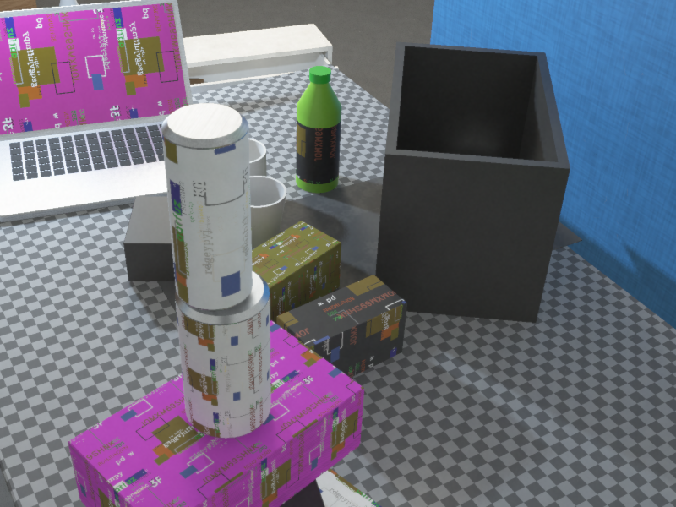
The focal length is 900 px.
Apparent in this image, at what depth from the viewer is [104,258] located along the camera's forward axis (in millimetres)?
1177

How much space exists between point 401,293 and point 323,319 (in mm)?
151

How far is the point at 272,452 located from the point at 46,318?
508 mm

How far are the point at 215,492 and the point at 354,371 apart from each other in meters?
0.388

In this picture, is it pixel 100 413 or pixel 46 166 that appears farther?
pixel 46 166

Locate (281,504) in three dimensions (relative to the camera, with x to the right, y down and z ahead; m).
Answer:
(-0.045, 0.200, 0.722)

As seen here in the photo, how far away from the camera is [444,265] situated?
3.497 ft

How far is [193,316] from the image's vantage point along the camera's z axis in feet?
2.017

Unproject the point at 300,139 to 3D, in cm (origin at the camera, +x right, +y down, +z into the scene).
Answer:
(-5.3, -16.2, 127.9)

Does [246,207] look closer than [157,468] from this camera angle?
Yes

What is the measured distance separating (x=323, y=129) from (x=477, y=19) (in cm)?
53.4

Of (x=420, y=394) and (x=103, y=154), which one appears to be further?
(x=103, y=154)

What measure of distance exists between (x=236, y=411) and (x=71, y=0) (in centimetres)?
180.8

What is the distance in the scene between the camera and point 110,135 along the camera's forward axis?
1.409 metres

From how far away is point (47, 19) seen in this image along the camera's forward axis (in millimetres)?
1388

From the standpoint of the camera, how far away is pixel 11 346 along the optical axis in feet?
3.409

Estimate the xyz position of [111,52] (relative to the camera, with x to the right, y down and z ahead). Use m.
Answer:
(-0.356, -0.315, 1.419)

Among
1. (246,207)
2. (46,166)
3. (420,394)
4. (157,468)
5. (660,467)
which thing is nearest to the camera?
(246,207)

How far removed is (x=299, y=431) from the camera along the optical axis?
2.275 ft

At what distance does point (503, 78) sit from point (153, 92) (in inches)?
22.14

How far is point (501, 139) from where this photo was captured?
1.283 m

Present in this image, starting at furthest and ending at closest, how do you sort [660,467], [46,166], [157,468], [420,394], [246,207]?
[46,166] → [420,394] → [660,467] → [157,468] → [246,207]

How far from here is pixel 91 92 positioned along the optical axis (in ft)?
4.644
